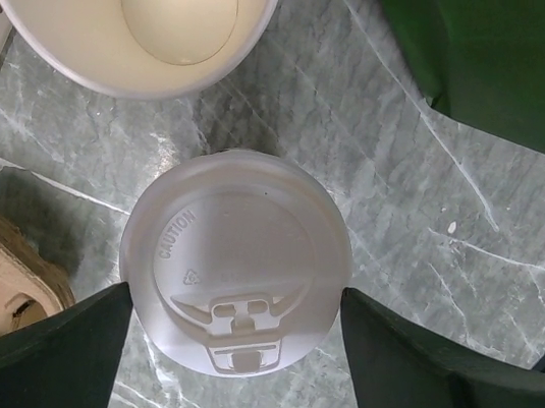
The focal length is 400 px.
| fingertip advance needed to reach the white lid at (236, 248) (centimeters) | 0.7 |
